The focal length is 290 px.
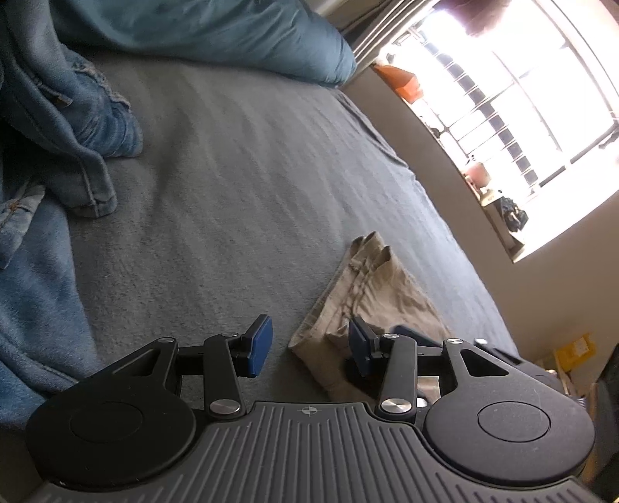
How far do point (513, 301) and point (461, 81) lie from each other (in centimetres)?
152.3

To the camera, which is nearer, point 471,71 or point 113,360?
point 113,360

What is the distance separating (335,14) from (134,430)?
1.501m

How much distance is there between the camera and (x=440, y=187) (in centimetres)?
137.2

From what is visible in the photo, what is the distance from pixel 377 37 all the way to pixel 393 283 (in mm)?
1322

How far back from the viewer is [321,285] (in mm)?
246

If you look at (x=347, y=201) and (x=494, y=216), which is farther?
(x=494, y=216)

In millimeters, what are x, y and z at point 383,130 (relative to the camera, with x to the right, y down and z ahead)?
(377, -639, 1385)

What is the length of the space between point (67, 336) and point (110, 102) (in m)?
0.146

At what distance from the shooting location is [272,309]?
19.6cm

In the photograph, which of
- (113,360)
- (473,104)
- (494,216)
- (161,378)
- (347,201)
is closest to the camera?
(161,378)

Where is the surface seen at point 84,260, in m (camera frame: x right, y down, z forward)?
(-0.118, 0.004, 0.117)

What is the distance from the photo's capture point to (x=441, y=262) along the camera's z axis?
0.549 metres

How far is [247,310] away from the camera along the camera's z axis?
0.180 meters

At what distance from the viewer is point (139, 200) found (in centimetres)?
16.0

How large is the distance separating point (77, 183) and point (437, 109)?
2177 mm

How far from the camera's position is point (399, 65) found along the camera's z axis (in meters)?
1.444

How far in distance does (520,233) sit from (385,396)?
1.930 meters

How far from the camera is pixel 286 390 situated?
0.167 meters

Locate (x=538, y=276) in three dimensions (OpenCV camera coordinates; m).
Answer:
(1.297, 0.131, 1.273)

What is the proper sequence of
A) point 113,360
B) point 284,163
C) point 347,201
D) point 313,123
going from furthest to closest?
point 313,123, point 347,201, point 284,163, point 113,360

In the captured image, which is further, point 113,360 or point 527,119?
point 527,119

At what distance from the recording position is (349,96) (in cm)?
137.9
